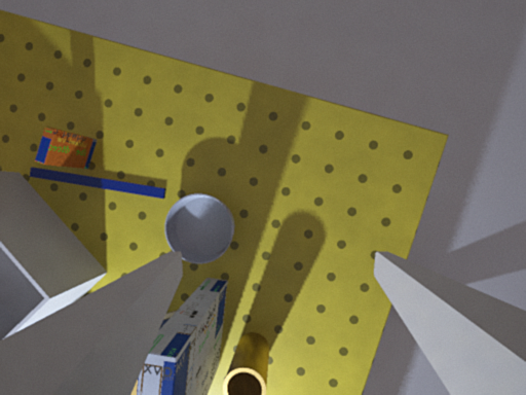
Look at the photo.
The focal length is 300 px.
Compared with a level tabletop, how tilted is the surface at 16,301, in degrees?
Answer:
Around 0 degrees
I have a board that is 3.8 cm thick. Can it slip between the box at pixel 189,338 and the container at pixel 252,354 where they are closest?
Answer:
No
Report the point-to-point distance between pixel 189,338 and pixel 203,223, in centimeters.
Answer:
Around 14.0 cm
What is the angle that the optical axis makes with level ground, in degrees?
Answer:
Around 85 degrees
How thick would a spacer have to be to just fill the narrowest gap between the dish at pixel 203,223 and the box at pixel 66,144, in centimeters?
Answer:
Around 11.6 cm
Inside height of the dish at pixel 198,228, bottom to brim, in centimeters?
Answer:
Around 2.1 cm
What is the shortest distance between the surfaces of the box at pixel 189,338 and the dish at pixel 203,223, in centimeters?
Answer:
Around 2.2 cm
